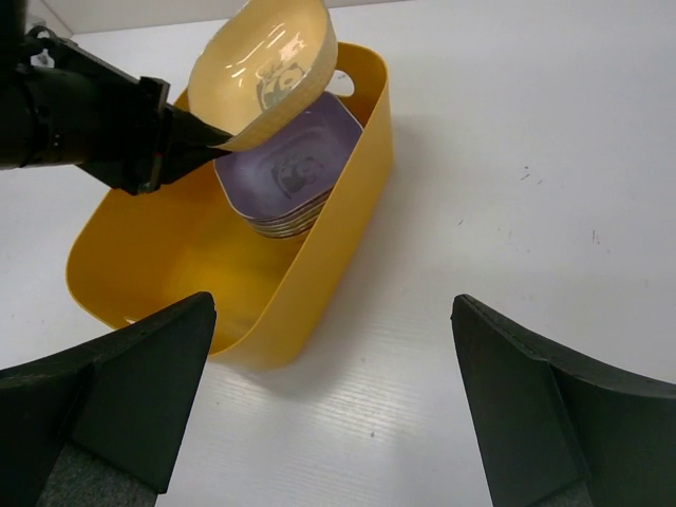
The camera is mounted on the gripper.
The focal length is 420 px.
1. Guess how far the point at (186, 180) is from the lens. I need it in cm.
43.9
2. What's the camera depth reading for the point at (475, 481), in cm?
30.7
3. Determine whether the point at (541, 92) or the point at (43, 260) is closer to the camera.
point at (541, 92)
4. Need the camera-distance difference: the point at (275, 258) minus the point at (625, 287). I need it in cm.
9.3
5. How far away from the viewer does the point at (612, 57) sit, in cm?
44.9
6. If you measured straight from the point at (475, 481) to the point at (43, 260) with a ruler, what would you get, in cm?
55.3
